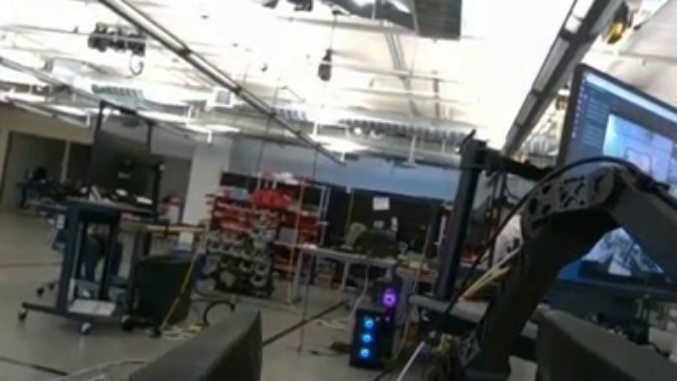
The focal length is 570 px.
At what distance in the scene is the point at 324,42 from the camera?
4.630 metres

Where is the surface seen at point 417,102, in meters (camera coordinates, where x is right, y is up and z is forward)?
(0.650, 0.720, 4.727)

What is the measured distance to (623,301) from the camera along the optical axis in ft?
3.185

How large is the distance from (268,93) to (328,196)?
100.8cm

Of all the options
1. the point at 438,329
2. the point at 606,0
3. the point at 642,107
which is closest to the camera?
the point at 438,329

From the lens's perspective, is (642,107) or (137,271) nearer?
(642,107)

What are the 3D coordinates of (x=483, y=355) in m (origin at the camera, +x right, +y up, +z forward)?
(0.167, -0.190, 0.634)

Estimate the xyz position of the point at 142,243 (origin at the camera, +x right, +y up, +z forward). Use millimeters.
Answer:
(-1178, -325, 3417)

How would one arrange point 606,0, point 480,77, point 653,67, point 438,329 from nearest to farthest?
point 438,329
point 606,0
point 653,67
point 480,77

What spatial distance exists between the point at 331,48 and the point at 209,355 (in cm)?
467.8

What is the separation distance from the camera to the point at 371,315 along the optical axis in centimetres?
331.1

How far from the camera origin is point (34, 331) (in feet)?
9.330

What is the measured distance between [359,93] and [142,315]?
2467 mm

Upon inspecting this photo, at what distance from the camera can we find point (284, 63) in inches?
184.64

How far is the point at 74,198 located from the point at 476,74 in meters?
3.025

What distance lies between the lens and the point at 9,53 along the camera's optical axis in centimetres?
474.0

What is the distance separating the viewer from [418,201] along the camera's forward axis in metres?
4.460

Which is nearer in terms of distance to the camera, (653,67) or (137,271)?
(137,271)

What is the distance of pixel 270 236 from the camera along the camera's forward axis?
423.6 centimetres

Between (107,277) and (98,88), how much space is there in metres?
2.194

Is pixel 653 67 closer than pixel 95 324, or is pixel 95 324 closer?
pixel 95 324

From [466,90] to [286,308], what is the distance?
2.297m

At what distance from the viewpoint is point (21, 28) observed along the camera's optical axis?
4.588 m
